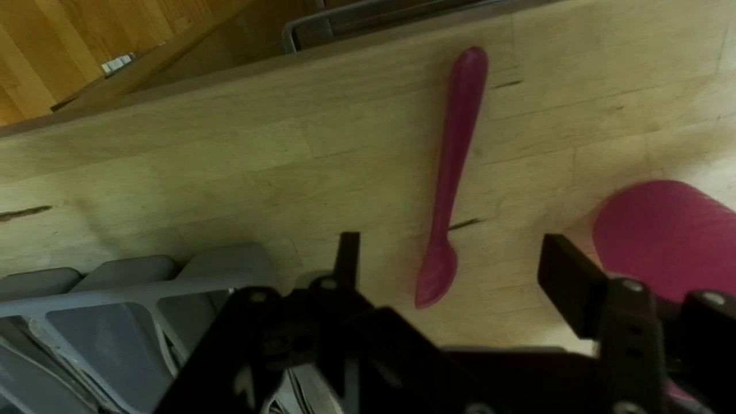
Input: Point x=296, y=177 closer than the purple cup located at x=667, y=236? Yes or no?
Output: no
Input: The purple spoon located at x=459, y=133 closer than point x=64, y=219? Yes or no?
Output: yes
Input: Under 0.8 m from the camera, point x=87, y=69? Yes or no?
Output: no
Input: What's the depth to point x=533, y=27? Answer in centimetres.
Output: 18 cm
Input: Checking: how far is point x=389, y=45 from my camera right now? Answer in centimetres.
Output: 18 cm
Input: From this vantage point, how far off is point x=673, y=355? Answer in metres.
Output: 0.11 m
